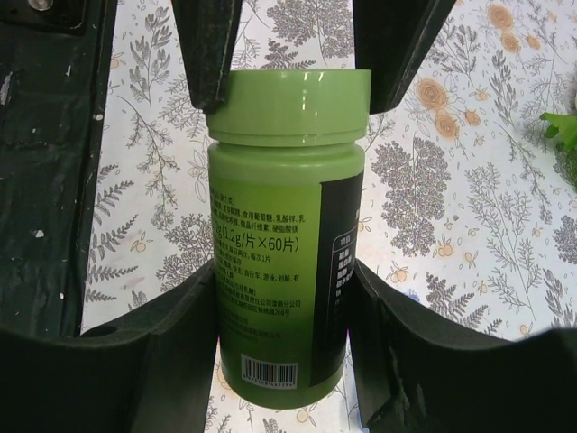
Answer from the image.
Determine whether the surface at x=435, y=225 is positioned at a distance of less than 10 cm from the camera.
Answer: No.
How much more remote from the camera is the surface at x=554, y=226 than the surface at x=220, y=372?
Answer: 11.2 cm.
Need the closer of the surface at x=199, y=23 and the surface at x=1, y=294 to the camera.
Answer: The surface at x=199, y=23.
